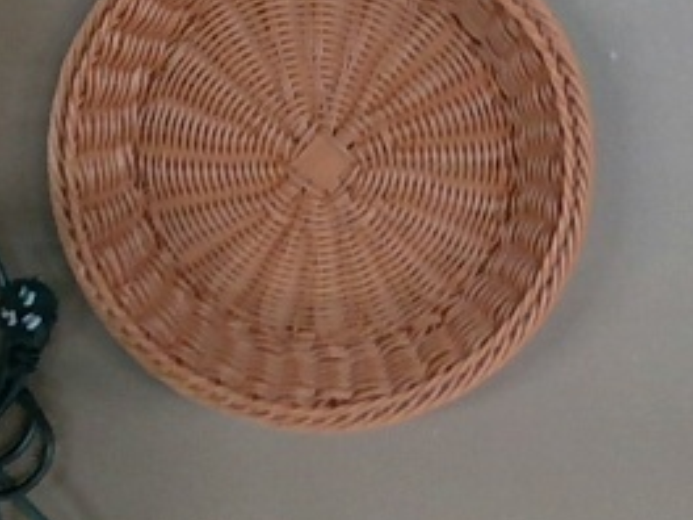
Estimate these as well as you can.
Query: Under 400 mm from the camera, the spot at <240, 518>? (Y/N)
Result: N
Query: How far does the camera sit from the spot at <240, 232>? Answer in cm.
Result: 59.6 cm
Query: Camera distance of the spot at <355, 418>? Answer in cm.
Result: 57.1 cm
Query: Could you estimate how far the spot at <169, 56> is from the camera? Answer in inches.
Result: 22.7 in
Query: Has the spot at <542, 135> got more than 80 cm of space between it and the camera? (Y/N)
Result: N
